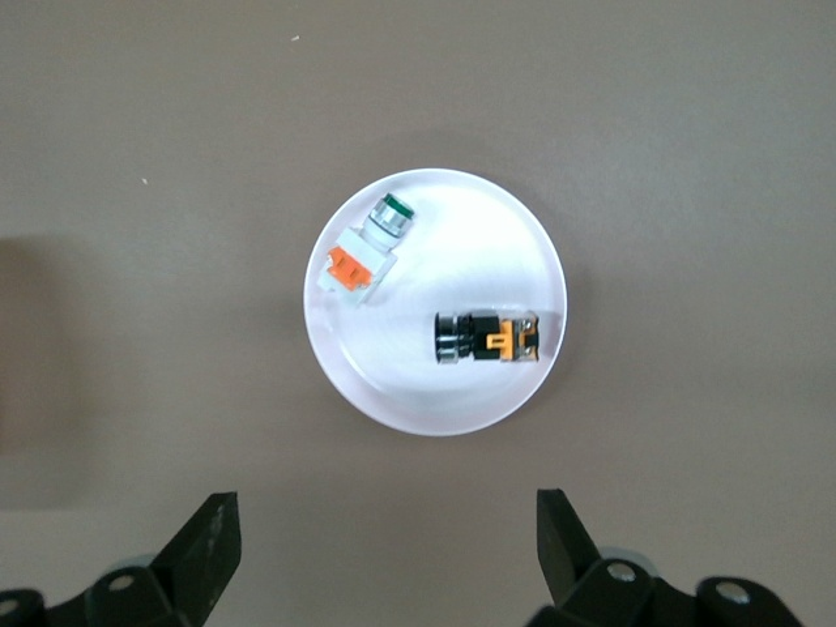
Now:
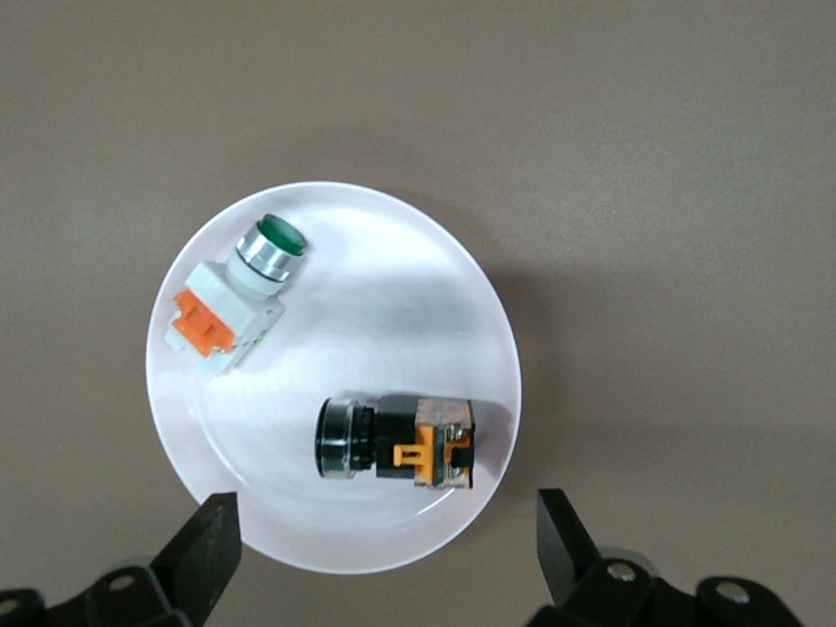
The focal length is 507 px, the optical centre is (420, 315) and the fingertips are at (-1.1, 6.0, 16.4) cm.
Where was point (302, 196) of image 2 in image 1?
[410, 180]
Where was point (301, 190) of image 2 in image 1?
[410, 175]
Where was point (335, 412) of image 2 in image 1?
[444, 320]
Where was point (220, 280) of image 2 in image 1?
[360, 238]
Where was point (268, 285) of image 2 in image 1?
[392, 240]
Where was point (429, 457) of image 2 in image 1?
[509, 342]
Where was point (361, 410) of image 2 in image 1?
[462, 317]
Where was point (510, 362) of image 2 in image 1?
[558, 282]
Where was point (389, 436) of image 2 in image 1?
[483, 329]
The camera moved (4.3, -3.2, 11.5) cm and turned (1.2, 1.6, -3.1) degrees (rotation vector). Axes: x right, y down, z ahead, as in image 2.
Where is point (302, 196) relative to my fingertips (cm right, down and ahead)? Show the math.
In image 1: (410, 180)
Lens distortion: small
With the camera's turn undone = (410, 180) rotated by (-1.2, -1.6, 3.1) degrees = (403, 190)
Parallax in x = 403 - 302 = 101 px
Pixels from centre = 403 - 420 = -17 px
Depth = (focal length × move right - pixels from centre × move ahead) / parallax = (507 × 4.3 - (-17) × 11.5) / 101 = (2180.1 - (-195.5)) / 101 = 2375.6 / 101 = 23.5 cm
Right of the camera = (x - centre x) × depth / focal length = (302 - 420) × 23.5 / 507 = -5.5 cm
Down from the camera = (y - centre y) × depth / focal length = (196 - 315) × 23.5 / 507 = -5.5 cm
From the fingertips = (right, down, depth) - fingertips = (-5.5, -5.5, 23.5) - (-1.1, 6.0, 16.4) = (-4.4, -11.5, 7.1) cm
Would the fingertips close on that exact spot? no
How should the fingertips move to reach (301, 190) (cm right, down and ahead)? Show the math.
In image 1: (410, 175)
Lens distortion: small
With the camera's turn undone = (410, 175) rotated by (-1.2, -1.6, 3.1) degrees = (403, 186)
Parallax in x = 403 - 301 = 102 px
Pixels from centre = 403 - 420 = -17 px
Depth = (focal length × move right - pixels from centre × move ahead) / parallax = (507 × 4.3 - (-17) × 11.5) / 102 = (2180.1 - (-195.5)) / 102 = 2375.6 / 102 = 23.3 cm
Right of the camera = (x - centre x) × depth / focal length = (301 - 420) × 23.3 / 507 = -5.5 cm
Down from the camera = (y - centre y) × depth / focal length = (190 - 315) × 23.3 / 507 = -5.7 cm
From the fingertips = (right, down, depth) - fingertips = (-5.5, -5.7, 23.3) - (-1.1, 6.0, 16.4) = (-4.4, -11.7, 6.9) cm
Would the fingertips close on that exact spot? no
